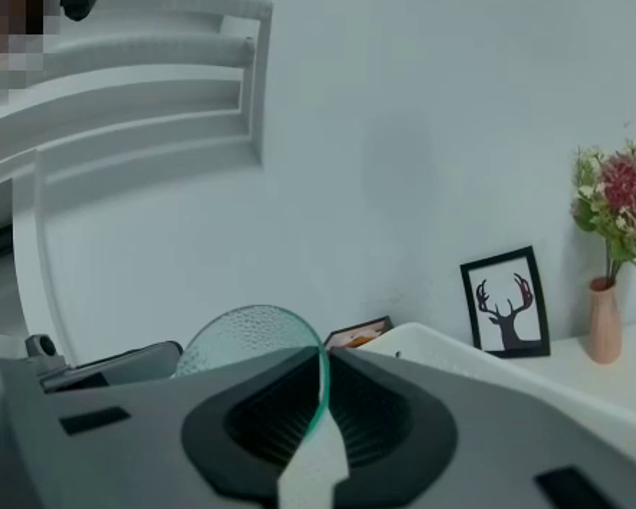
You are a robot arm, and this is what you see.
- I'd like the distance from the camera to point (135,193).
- Approximately 65.3 cm.
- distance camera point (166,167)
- Approximately 72.9 cm.
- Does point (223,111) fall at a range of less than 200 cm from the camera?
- Yes.
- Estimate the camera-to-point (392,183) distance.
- Approximately 48.4 cm.
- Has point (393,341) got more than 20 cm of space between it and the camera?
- Yes.
